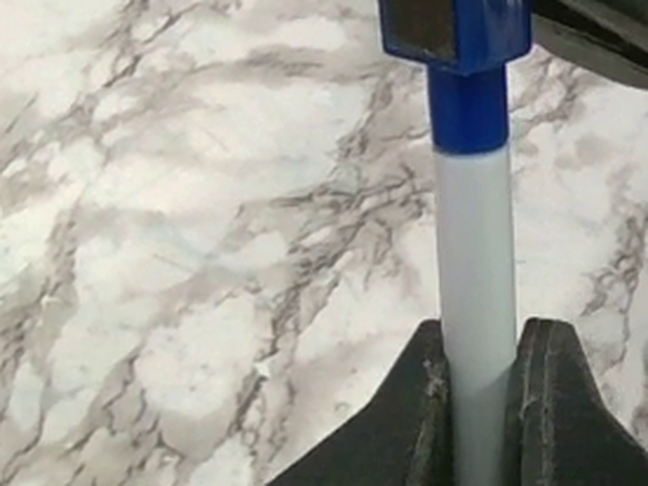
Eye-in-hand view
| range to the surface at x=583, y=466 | 8.7 cm |
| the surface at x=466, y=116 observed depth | 11.0 cm |
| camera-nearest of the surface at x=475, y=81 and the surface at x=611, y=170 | the surface at x=475, y=81 |
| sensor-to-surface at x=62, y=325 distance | 44.3 cm |
